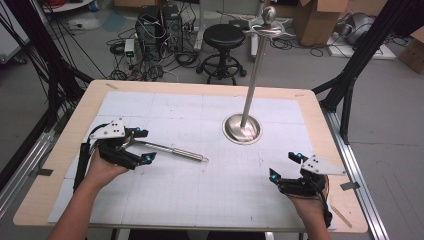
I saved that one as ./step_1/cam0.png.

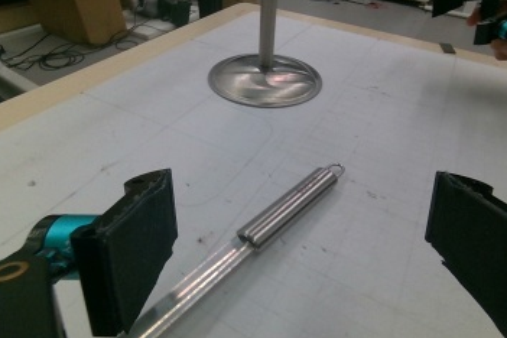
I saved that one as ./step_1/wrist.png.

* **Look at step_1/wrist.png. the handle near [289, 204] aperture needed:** 0.020 m
